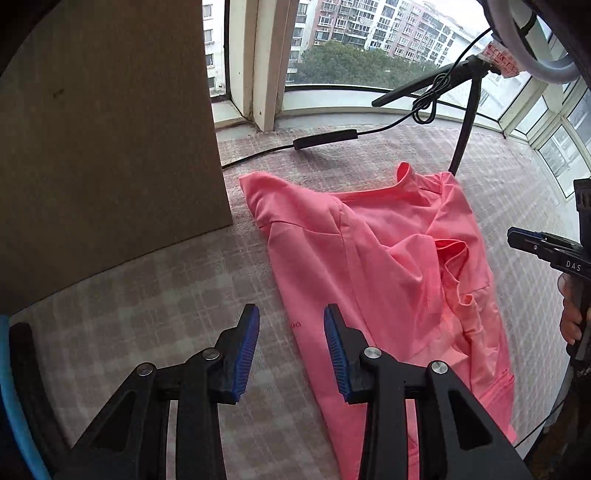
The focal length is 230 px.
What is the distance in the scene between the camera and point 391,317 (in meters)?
0.183

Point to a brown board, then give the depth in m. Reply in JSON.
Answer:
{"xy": [111, 148], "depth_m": 0.102}

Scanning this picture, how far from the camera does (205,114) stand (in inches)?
4.55

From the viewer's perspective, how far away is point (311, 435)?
0.156m

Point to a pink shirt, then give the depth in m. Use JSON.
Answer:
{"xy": [388, 266], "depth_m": 0.188}

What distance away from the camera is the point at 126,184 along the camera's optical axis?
0.129 metres

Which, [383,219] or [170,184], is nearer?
[170,184]

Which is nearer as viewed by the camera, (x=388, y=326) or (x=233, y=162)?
(x=388, y=326)

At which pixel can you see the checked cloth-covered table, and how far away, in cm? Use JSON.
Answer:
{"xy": [148, 295], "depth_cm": 18.5}

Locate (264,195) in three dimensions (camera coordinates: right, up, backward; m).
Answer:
(-0.026, 0.051, -0.211)

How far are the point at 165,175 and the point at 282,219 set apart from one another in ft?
0.352

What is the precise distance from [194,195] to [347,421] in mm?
229

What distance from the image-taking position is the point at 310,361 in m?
0.175

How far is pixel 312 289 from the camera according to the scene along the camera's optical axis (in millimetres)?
192

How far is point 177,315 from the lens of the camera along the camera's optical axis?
7.25 inches

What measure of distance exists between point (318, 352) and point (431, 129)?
17.78 inches

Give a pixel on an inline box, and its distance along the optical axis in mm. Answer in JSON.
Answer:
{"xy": [325, 139], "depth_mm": 253}

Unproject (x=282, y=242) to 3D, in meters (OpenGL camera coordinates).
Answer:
(-0.009, 0.007, -0.201)

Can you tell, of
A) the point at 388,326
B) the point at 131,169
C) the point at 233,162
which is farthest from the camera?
the point at 233,162

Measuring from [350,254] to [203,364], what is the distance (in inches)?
6.21

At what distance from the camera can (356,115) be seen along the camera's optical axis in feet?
1.000
